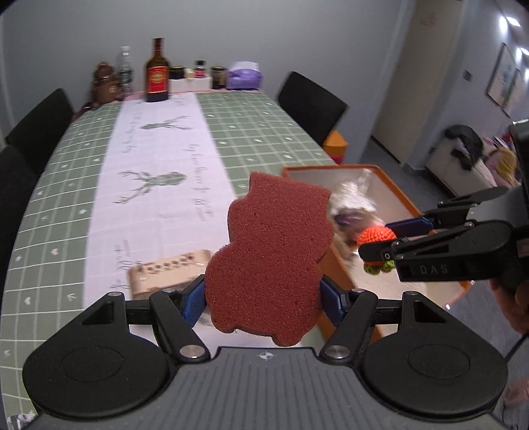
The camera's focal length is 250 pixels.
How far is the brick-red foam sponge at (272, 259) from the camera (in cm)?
15.0
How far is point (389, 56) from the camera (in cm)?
112.2
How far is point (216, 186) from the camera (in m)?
0.51
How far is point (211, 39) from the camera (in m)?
0.83
